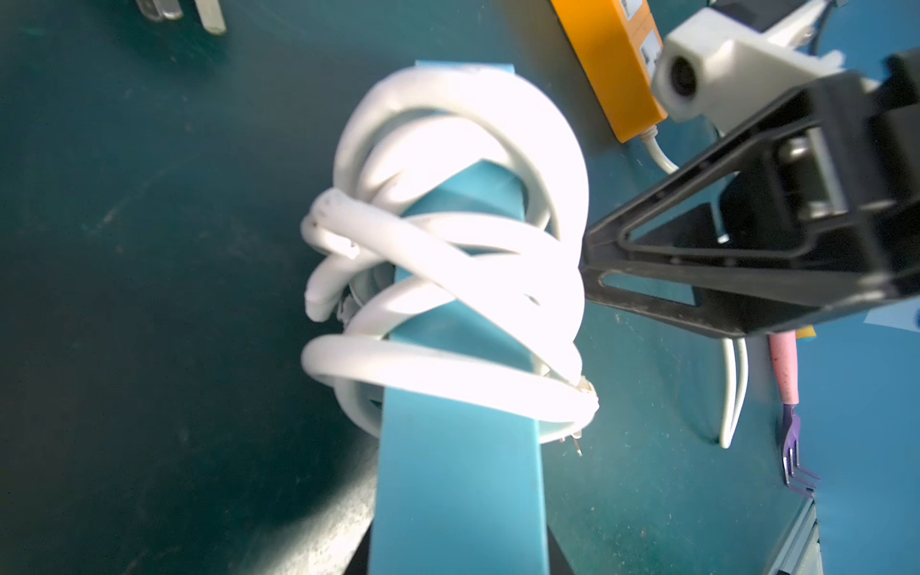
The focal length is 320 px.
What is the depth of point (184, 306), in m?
0.094
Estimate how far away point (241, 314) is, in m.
0.102
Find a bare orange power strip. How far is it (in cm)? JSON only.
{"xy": [611, 30], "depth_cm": 19.6}
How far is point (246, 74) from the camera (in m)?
0.106
